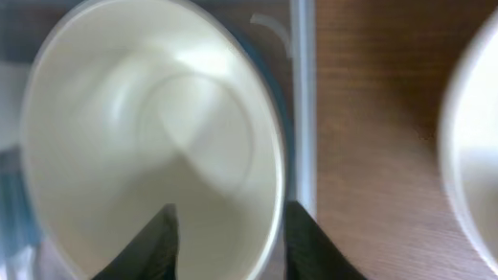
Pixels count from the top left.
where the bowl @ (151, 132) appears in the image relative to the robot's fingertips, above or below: above
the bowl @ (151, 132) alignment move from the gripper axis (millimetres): 52 left, then 40 down
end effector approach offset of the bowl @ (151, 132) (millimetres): 125
